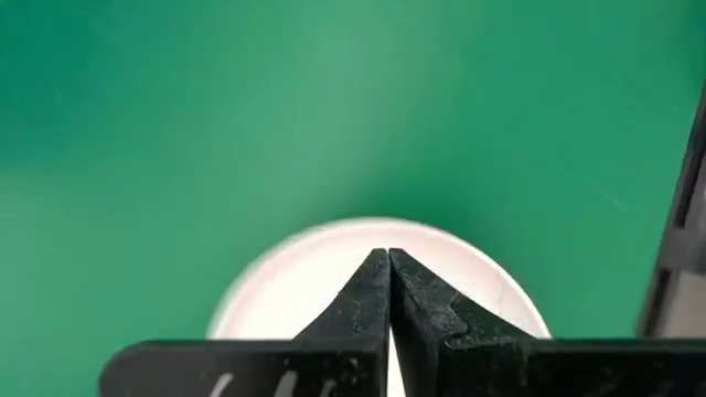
(1) how far away is the plate near <298, 288> from the camera in this shot
Round it. Spell it out.
Solution: Twenty-three centimetres.
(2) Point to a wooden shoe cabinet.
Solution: Can't see any wooden shoe cabinet.
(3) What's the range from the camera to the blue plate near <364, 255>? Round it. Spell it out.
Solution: Can't see any blue plate.
(4) Point <44, 364> closer than point <280, 362>? Yes or no?
Solution: No.
